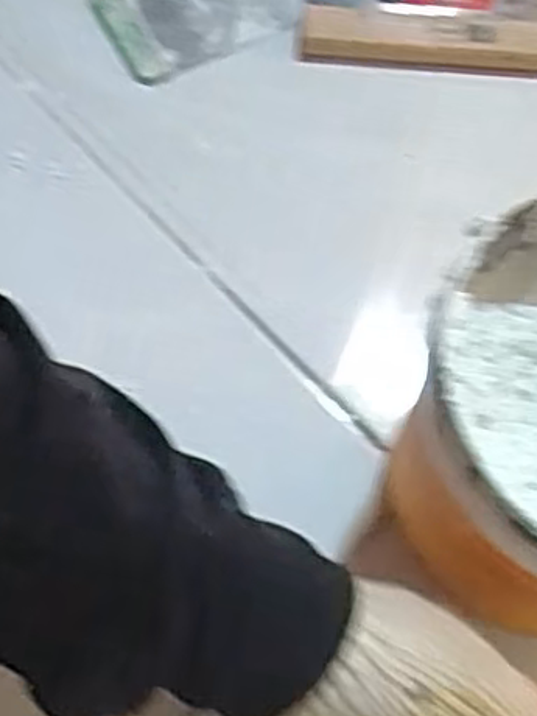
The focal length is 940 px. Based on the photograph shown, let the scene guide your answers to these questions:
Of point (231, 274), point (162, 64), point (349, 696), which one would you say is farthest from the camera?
point (162, 64)

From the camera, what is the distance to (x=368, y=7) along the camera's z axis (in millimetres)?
577

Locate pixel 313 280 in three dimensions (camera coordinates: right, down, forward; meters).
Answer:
(0.025, -0.043, 0.517)

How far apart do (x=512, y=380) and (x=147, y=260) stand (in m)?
0.232

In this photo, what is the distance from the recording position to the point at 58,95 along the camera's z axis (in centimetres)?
56.5

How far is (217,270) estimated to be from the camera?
1.705 feet

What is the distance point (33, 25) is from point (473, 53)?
0.277 meters

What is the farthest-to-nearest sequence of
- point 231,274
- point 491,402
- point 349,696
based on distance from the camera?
point 231,274
point 491,402
point 349,696

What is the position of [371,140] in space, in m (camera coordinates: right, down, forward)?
(0.060, -0.127, 0.541)

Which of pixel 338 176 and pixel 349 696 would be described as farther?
pixel 338 176

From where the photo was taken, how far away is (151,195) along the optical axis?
1.765 feet

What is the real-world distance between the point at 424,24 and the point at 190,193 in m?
0.188

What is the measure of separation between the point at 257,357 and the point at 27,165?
0.583ft

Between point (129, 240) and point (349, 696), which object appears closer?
point (349, 696)

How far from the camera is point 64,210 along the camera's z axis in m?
0.541

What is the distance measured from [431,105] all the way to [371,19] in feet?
0.228

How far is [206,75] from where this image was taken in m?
0.564

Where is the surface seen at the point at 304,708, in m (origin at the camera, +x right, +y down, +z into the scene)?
(0.012, 0.114, 0.322)

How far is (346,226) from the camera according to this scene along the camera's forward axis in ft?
1.724

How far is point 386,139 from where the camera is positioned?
21.44 inches

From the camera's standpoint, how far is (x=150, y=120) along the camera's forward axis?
1.818 ft

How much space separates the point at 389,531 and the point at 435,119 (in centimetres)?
25.0

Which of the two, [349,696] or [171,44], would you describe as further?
[171,44]
